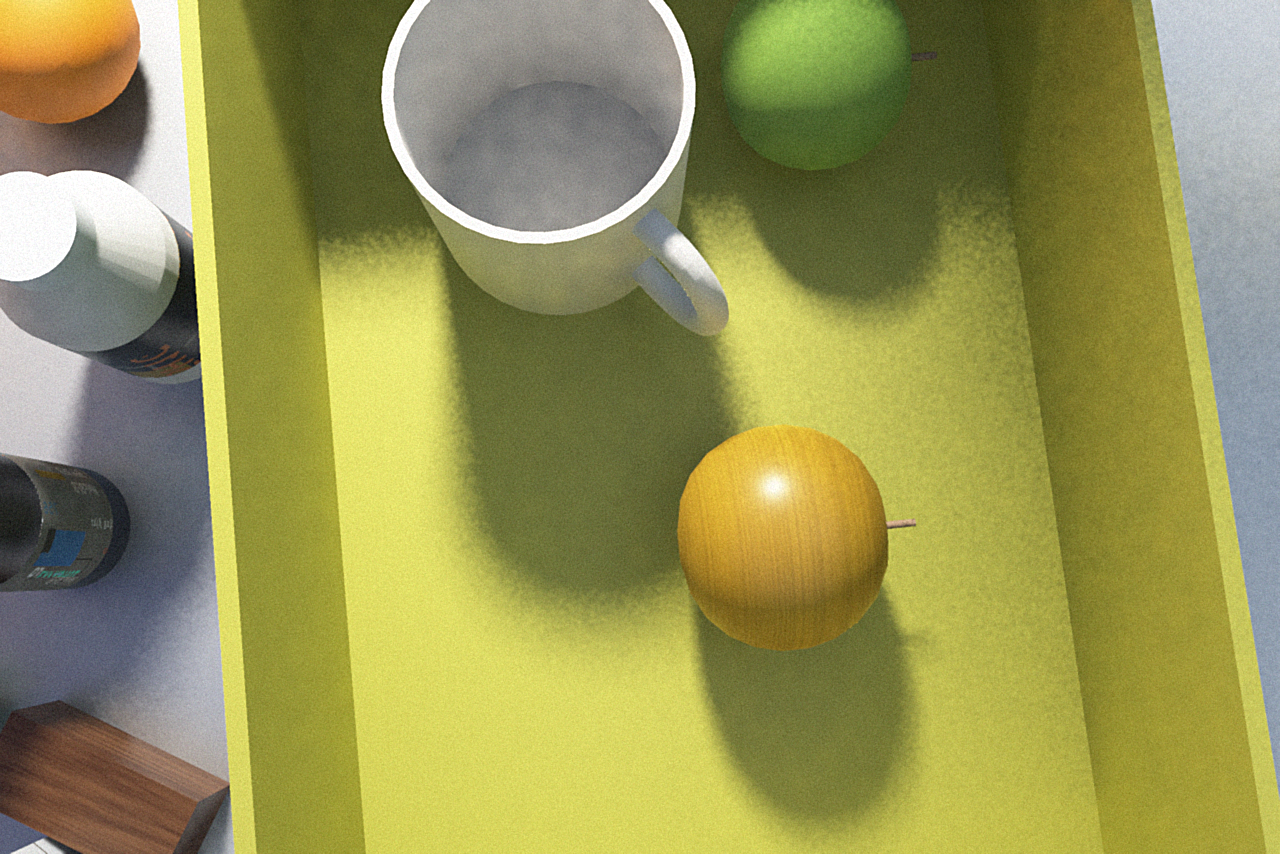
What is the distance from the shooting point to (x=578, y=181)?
443 mm

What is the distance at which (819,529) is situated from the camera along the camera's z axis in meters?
0.363

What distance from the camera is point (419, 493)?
434 millimetres

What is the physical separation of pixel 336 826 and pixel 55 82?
25.8 cm

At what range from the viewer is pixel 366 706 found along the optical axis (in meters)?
0.425

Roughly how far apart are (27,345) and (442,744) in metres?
0.205

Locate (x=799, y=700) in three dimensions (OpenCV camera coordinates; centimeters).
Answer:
(5.5, 9.4, 42.6)

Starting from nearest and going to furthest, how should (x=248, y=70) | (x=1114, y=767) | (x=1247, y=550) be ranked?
(x=248, y=70) < (x=1114, y=767) < (x=1247, y=550)

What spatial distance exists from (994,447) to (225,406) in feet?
0.854

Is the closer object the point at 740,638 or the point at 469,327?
the point at 740,638

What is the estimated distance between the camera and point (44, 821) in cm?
39.1

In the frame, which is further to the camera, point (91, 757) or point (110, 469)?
point (110, 469)

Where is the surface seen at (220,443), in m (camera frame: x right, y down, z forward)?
(-0.108, 0.004, 0.318)

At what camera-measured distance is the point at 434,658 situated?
1.401ft

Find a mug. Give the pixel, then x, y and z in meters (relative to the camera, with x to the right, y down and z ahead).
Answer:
(553, 149), at (-0.031, -0.099, 0.444)

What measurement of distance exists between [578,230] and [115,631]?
22.5 cm

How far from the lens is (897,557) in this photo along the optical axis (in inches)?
17.01

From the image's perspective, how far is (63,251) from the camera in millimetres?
332
